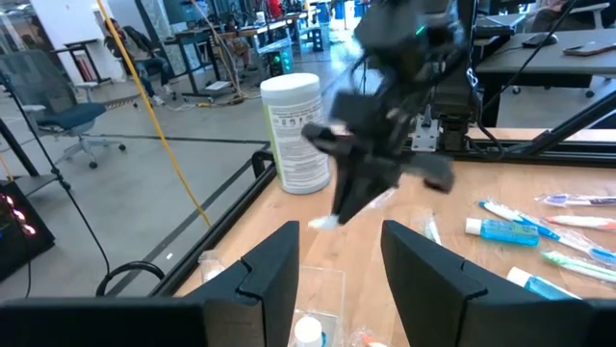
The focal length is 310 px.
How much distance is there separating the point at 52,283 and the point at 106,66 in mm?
5337

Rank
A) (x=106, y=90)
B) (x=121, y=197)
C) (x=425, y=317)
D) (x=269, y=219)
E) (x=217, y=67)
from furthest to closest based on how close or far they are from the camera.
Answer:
(x=106, y=90), (x=217, y=67), (x=121, y=197), (x=269, y=219), (x=425, y=317)

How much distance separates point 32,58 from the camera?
2.963 metres

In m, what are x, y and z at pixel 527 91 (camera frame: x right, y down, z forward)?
(2.201, -0.865, 3.125)

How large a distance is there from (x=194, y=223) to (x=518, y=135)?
73.22 inches

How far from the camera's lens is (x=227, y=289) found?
61 mm

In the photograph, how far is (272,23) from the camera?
4.753 meters

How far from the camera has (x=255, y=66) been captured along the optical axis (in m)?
4.886

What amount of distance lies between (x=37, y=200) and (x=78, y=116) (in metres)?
0.865

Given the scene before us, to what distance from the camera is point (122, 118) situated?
438.0 centimetres

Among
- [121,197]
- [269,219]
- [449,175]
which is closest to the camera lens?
[449,175]

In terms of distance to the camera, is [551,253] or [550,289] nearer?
[550,289]

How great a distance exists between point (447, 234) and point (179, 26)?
4917mm

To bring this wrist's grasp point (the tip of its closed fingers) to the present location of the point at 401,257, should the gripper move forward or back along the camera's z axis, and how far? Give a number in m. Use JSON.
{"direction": "back", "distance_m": 0.022}

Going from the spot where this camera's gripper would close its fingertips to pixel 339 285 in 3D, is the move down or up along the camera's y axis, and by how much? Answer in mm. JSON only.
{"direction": "down", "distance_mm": 127}

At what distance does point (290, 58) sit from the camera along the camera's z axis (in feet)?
15.861

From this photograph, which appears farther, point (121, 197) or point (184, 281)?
point (121, 197)

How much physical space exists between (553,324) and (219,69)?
5.368 m

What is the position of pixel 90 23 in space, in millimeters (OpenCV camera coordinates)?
(-3834, -2668, 5385)

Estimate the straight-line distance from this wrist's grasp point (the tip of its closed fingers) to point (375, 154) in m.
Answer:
0.229

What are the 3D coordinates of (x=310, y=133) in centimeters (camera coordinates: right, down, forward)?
(0.0, -5.3, 38.5)

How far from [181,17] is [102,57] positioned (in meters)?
2.522

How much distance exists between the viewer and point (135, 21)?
15.200 feet

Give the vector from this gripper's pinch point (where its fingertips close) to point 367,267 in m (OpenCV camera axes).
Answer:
(0.069, 0.108, 0.328)

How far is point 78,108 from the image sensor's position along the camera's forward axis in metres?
3.115

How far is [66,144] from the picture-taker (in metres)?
3.460

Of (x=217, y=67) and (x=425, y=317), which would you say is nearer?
(x=425, y=317)
